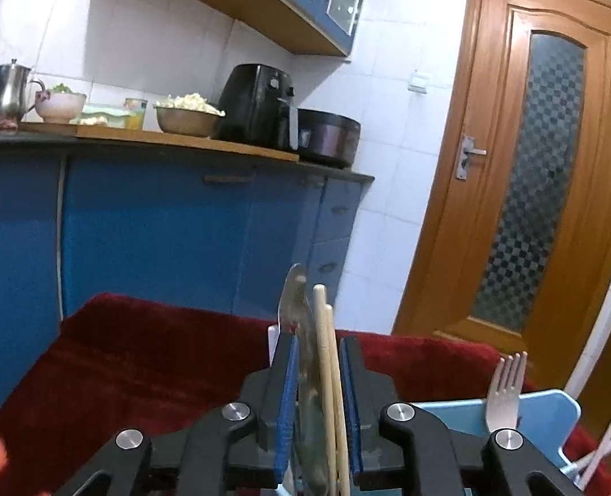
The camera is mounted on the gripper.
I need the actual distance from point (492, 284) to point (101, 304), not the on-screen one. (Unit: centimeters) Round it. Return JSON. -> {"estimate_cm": 137}
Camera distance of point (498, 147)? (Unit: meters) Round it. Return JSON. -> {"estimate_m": 1.21}
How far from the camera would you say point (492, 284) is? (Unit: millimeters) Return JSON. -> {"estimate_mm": 1294}
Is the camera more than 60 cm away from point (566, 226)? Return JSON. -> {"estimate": true}
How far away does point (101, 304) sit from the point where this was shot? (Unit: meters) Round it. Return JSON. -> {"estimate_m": 0.37}
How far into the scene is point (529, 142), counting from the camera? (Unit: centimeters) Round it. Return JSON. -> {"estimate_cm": 115}
